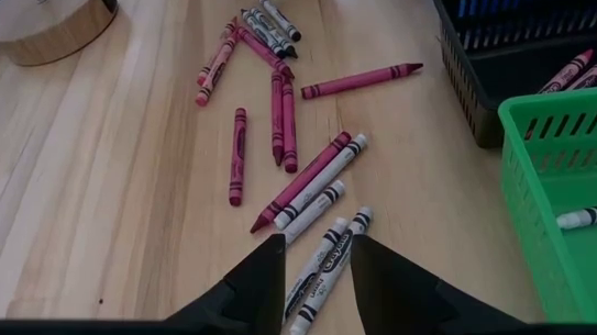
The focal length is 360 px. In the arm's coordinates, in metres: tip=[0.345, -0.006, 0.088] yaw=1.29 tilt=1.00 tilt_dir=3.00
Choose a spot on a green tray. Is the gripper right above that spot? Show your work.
Green tray: pixel (571, 131)
Spot straight below the gripper: (346, 332)
Error right in the image ≈ 0.123 m
Error up in the image ≈ 0.080 m
Image right, in the arm's axes = (cos(yaw), sin(yaw)) = (cos(1.29), sin(1.29)) = (0.277, 0.961)
Image up, in the arm's axes = (-sin(yaw), cos(yaw)) = (-0.961, 0.277)
Move = error right × image right + error up × image up = 0.123 × (0.277, 0.961) + 0.080 × (-0.961, 0.277) = (-0.043, 0.140) m
New position = tip + move = (0.345, -0.006) + (-0.043, 0.140) = (0.302, 0.134) m
Distance to move = √((-0.043)² + 0.140²) = 0.146 m
Lined up (within 0.02 m)? 0.146 ≥ 0.02, so no
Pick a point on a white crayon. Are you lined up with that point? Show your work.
White crayon: pixel (339, 258)
Spot straight below the gripper: (346, 332)
Error right in the image ≈ 0.000 m
Error up in the image ≈ 0.037 m
Image right, in the arm's axes = (cos(yaw), sin(yaw)) = (cos(1.29), sin(1.29)) = (0.277, 0.961)
Image up, in the arm's axes = (-sin(yaw), cos(yaw)) = (-0.961, 0.277)
Move = error right × image right + error up × image up = 0.000 × (0.277, 0.961) + 0.037 × (-0.961, 0.277) = (-0.036, 0.010) m
New position = tip + move = (0.345, -0.006) + (-0.036, 0.010) = (0.309, 0.004) m
Distance to move = √((-0.036)² + 0.010²) = 0.037 m
Lined up (within 0.02 m)? 0.037 ≥ 0.02, so no
